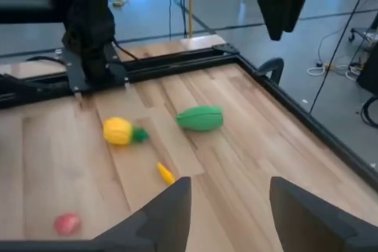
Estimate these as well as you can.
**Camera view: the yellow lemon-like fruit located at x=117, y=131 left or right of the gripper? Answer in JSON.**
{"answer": "left"}

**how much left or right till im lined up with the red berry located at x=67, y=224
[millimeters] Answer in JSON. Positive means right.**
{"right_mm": -201}

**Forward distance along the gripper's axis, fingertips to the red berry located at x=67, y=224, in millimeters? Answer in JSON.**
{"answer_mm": 177}

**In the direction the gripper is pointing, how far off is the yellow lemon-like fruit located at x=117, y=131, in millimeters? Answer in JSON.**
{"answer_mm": 321}

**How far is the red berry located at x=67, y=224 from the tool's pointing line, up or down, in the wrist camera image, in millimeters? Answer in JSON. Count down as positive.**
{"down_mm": 165}

